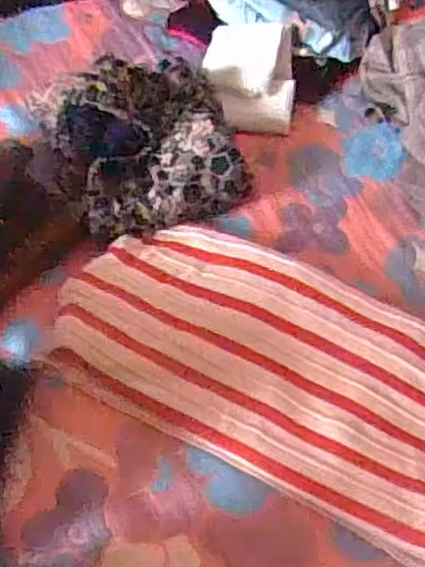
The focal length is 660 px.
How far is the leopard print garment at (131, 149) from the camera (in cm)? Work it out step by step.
Opposite edges: (101, 54), (181, 224)
Physical size ≈ 20.8 cm
Size in pixels = √((181 − 101)² + (224 − 54)²) = 188 px
Depth = focal length × physical size ÷ size in pixels = 660 × 20.8 ÷ 188 = 73.0 cm
